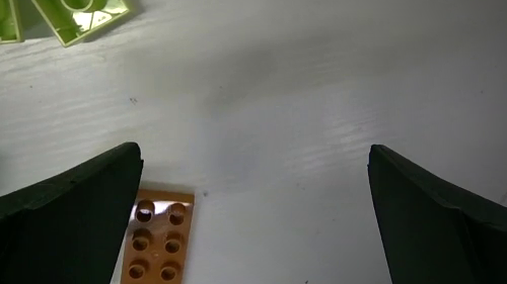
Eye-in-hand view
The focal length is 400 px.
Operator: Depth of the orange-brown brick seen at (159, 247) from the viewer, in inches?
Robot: 8.1
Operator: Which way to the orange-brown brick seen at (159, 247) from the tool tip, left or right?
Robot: left
